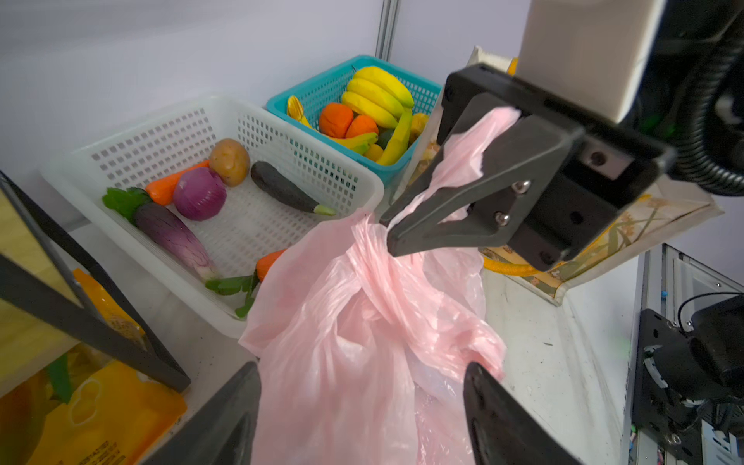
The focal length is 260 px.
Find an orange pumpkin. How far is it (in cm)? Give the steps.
Location: (337, 115)
Edges: (321, 113), (348, 126)
Apparent size = √((348 - 321)² + (126 - 113)²) = 30 px
Physical size ≈ 6.3 cm
Distance = focal length · physical size / apparent size = 260 · 6.3 / 30 = 54.6 cm
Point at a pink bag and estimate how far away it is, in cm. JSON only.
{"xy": [368, 331], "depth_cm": 12.2}
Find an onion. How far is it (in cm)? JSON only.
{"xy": [200, 194], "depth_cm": 36.6}
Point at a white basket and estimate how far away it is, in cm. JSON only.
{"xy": [169, 141], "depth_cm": 40.6}
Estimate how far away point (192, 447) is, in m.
0.06
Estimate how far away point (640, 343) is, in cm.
39.7
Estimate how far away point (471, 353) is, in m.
0.12
